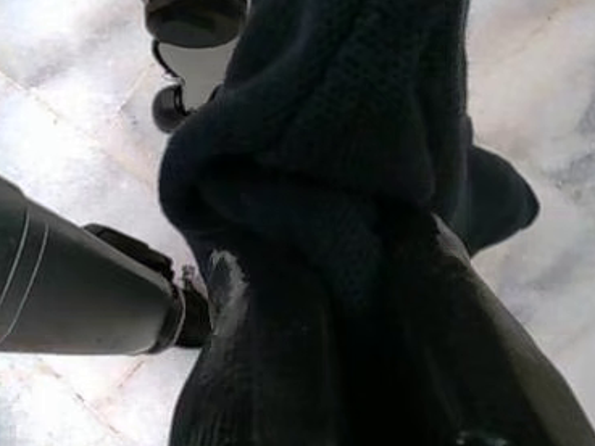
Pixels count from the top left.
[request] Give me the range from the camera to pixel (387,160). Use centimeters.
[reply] 7.0
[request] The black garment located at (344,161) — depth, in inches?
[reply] 2.7
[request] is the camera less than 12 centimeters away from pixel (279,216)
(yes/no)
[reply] yes
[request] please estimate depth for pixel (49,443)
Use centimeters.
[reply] 76.2
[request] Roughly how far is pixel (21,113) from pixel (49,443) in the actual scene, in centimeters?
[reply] 42.7
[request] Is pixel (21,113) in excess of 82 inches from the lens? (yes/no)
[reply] no
